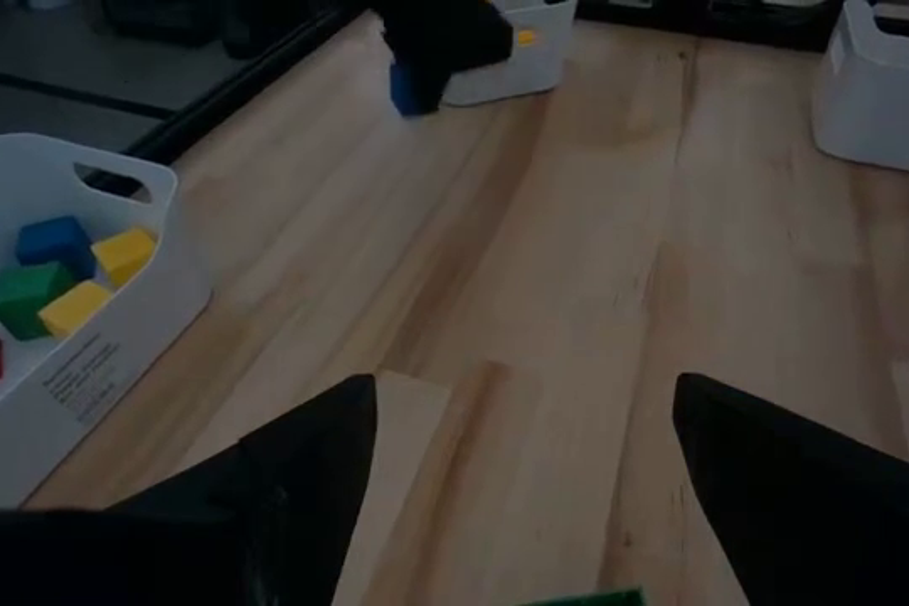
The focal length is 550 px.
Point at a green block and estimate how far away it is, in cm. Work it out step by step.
Pixel: (31, 287)
Edge pixels: (9, 330), (44, 265)
Apparent size = sqrt((44 - 9)^2 + (330 - 265)^2) = 74 px
Actual size ≈ 3.9 cm
Distance from the camera = focal length * actual size / apparent size = 550 * 3.9 / 74 = 29.0 cm
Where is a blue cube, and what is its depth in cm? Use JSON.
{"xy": [53, 241], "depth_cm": 31.6}
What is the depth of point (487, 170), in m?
0.433
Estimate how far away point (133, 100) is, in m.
2.141
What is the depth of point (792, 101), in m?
0.511
